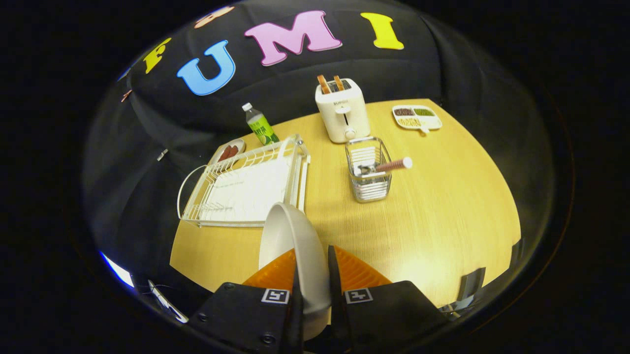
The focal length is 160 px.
depth from camera for the toaster near <342, 115>
Round it.
Answer:
37cm
how much behind the spoon near <389, 165> is the dish rack near <246, 187>
Round it.
Answer:
23cm
Is the worktop near <433, 221> farther from the camera than the surface at <256, 252>, or is it the other way around?
Answer:
The surface at <256, 252>
Identify the one closer to the camera: the surface at <315, 276> or the surface at <237, 205>.
Answer:
The surface at <315, 276>
How far away from the viewer does the surface at <354, 268> sit? Round it.
Answer:
10cm
